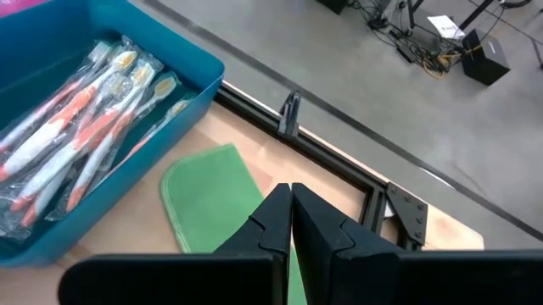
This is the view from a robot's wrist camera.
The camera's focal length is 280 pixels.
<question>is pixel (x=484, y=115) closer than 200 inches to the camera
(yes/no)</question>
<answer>yes</answer>
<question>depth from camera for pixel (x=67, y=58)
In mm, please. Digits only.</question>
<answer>321</answer>
